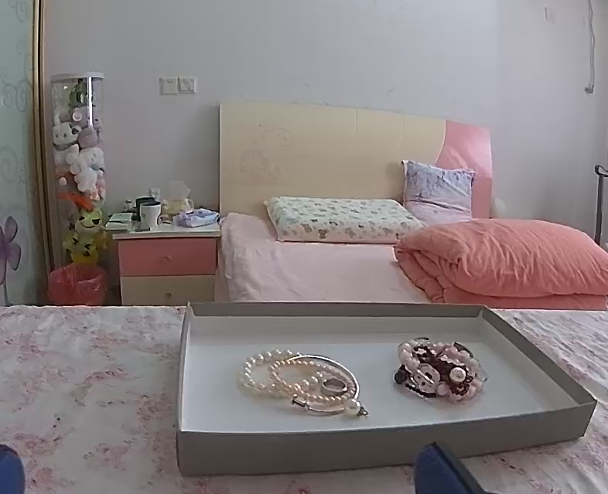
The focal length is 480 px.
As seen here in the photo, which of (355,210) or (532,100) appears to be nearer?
(355,210)

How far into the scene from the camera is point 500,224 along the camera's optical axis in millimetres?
1513

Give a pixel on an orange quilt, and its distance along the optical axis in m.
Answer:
[510,263], 1.308 m

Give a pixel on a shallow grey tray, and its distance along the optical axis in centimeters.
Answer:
(386, 442), 27.9 centimeters

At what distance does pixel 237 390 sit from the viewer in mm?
361

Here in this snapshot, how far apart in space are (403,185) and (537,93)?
45.77 inches

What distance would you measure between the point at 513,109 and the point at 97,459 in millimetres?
2891

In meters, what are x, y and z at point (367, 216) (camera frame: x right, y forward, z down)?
(0.281, 2.079, -0.135)

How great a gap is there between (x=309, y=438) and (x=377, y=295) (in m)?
1.23

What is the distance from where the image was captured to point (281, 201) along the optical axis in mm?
2199

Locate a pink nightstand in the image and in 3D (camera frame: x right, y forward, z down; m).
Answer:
[169, 267], at (-0.584, 2.021, 0.083)

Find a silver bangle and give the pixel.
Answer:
(301,383)

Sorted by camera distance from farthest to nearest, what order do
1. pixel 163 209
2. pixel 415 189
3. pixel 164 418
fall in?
1. pixel 415 189
2. pixel 163 209
3. pixel 164 418

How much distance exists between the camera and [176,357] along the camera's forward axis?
40.8cm

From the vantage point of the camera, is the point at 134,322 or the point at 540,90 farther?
the point at 540,90

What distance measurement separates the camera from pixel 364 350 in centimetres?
44.6

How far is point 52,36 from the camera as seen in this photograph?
195.9 centimetres

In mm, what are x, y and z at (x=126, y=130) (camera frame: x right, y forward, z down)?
(-843, 2171, -595)

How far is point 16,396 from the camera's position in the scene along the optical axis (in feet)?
1.03

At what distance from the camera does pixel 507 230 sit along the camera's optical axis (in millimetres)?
1453

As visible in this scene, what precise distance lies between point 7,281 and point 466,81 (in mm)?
2519
